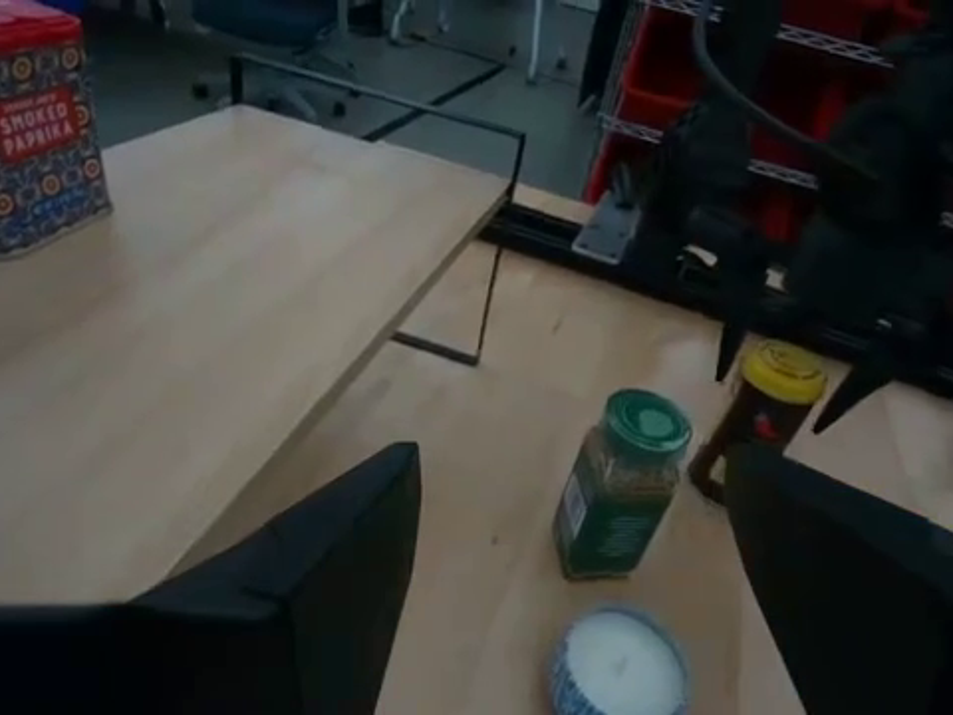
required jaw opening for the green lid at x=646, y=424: 4.4 cm
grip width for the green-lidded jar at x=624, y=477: 5.1 cm
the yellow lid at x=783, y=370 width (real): 4.7 cm
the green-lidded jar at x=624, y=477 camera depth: 31.4 cm
